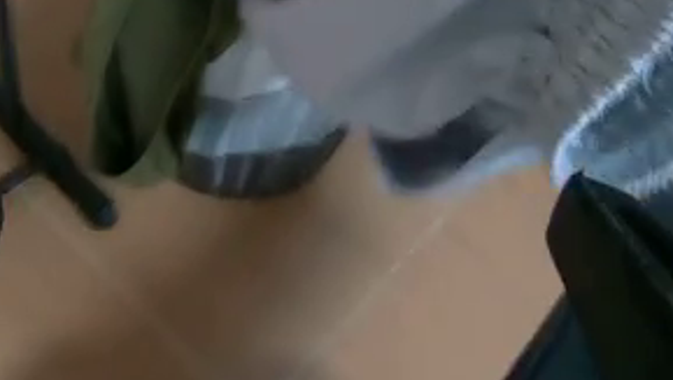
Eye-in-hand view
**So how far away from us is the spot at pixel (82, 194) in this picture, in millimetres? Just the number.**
945

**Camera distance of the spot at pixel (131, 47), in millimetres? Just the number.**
605

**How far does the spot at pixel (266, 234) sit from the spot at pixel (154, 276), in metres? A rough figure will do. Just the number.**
0.17

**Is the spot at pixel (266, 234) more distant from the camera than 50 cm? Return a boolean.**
true

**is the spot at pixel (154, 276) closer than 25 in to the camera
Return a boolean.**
false

